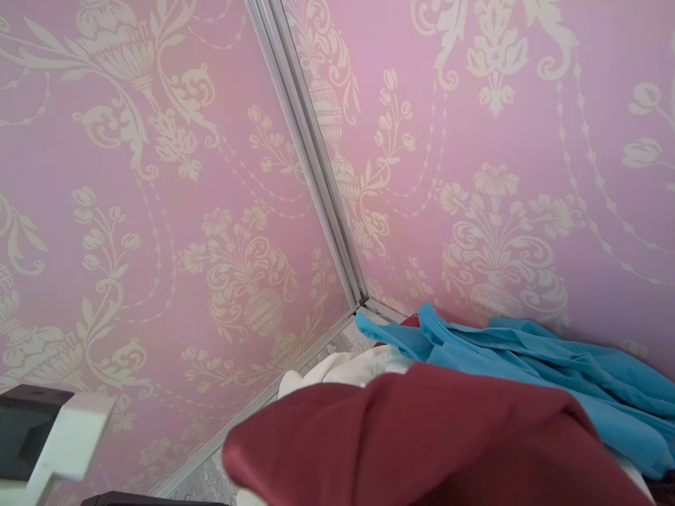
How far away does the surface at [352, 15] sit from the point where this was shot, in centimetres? Around 39.6 cm
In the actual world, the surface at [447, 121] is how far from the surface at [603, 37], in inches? Around 6.0 in
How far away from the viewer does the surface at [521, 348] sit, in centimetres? Around 39.2 cm
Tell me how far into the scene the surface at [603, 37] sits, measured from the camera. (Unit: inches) Around 9.5 in
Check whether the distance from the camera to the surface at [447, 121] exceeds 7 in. Yes
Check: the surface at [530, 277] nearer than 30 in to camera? Yes
